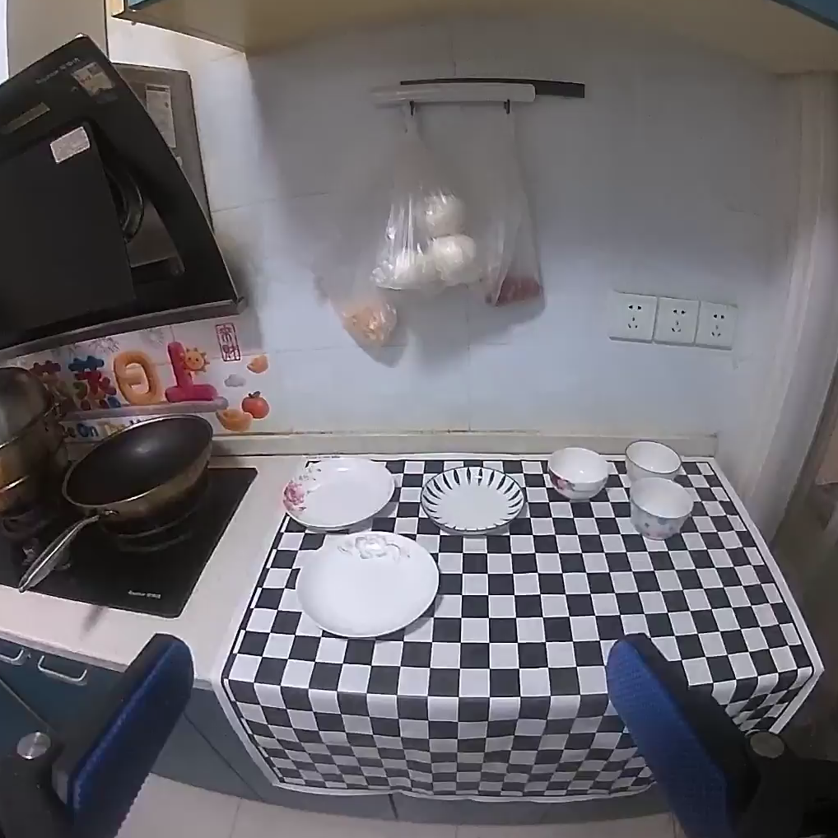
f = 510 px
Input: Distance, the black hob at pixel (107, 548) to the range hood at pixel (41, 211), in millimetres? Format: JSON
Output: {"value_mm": 601}
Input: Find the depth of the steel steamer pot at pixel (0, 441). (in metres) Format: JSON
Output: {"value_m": 0.720}
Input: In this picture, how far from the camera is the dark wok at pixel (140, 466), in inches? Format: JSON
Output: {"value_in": 37.3}
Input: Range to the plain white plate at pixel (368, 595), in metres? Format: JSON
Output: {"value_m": 0.725}
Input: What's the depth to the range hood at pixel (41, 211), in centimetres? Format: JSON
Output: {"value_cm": 50.7}
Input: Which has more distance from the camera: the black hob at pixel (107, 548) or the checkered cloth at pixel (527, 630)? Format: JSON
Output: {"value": "black hob"}
